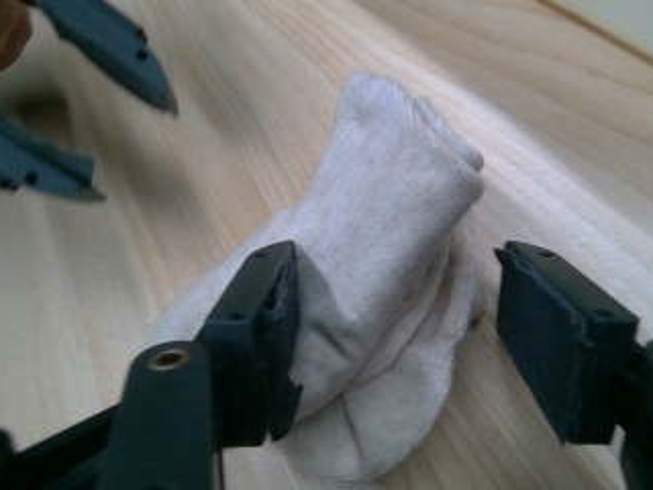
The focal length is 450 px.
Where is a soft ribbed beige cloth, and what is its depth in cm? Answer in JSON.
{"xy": [386, 270], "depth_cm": 8.5}
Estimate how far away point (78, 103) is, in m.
0.21
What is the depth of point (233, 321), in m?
0.06
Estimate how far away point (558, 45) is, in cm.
14.1
